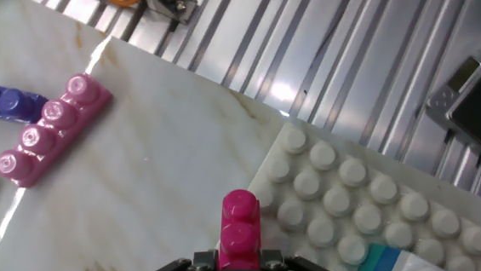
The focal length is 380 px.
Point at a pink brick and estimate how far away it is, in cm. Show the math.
Location: (68, 112)
Endpoints: (9, 177), (96, 81)
Size in the image = √((96 − 9)² + (177 − 81)²) = 130 px
True size ≈ 11.9 cm
Depth = focal length × true size / size in the image = 380 × 11.9 / 130 = 34.8 cm
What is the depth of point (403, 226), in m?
0.353
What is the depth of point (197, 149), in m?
0.398
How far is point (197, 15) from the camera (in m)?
0.422
